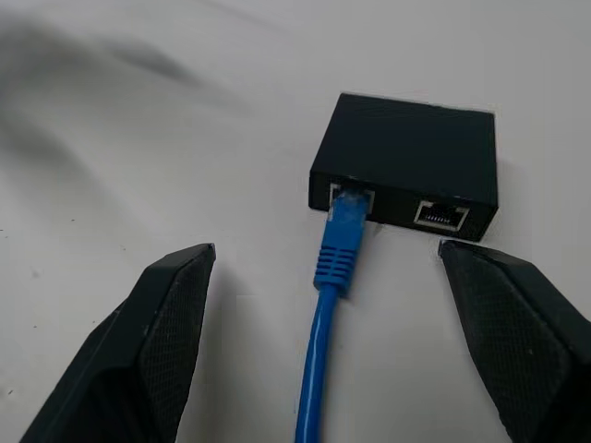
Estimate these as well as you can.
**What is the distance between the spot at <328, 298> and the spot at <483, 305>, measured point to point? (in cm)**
Around 3.7cm

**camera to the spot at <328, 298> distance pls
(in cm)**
Around 9.6cm

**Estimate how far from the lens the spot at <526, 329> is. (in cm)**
Around 6.5cm

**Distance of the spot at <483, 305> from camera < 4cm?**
No

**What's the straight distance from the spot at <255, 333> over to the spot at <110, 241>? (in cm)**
Around 5.9cm

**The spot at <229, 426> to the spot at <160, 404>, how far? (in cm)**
Around 2.9cm

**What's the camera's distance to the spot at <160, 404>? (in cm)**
Around 6.3cm

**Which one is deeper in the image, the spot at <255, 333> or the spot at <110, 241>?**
The spot at <110, 241>

